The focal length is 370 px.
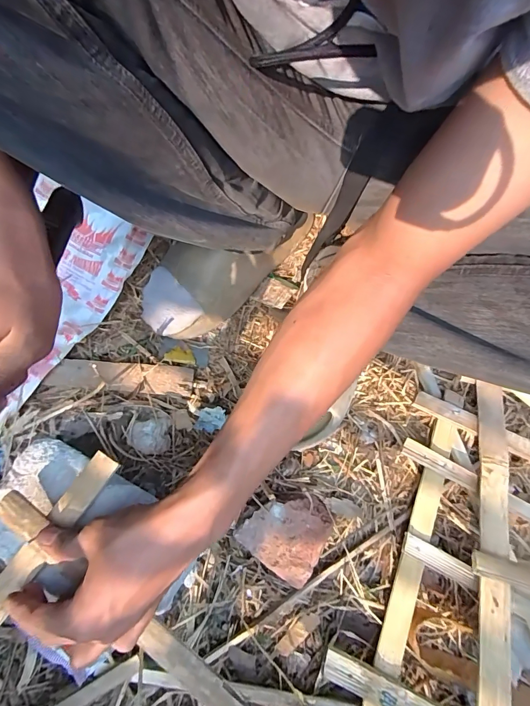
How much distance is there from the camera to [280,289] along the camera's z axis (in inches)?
19.06

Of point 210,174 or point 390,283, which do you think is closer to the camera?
point 390,283

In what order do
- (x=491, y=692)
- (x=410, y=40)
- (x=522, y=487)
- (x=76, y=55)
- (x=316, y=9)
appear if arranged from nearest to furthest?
(x=410, y=40) < (x=76, y=55) < (x=316, y=9) < (x=491, y=692) < (x=522, y=487)

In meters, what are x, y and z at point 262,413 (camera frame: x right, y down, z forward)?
(-0.002, 0.044, 0.270)

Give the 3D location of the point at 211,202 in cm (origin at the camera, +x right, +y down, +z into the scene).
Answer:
(-5.0, -14.2, 34.9)

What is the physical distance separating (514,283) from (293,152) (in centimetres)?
20.5

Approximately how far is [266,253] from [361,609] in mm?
398

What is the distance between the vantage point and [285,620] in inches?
14.28

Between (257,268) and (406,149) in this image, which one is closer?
(406,149)

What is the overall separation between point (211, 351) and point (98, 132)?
0.931ft

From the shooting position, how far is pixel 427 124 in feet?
0.996

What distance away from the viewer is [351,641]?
14.06 inches

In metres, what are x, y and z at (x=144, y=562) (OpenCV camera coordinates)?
(-0.081, 0.141, 0.250)

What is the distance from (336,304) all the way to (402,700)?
1.100ft

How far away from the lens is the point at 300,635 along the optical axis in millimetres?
358

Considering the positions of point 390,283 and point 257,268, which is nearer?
point 390,283

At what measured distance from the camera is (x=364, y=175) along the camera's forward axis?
34.5 centimetres

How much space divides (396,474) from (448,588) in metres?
0.116

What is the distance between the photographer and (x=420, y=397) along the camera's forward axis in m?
0.424

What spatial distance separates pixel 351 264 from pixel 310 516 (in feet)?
0.817

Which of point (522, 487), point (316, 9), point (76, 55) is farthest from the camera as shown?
point (522, 487)

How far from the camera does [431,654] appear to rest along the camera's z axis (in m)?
0.354

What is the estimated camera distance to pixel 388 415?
44.1 cm
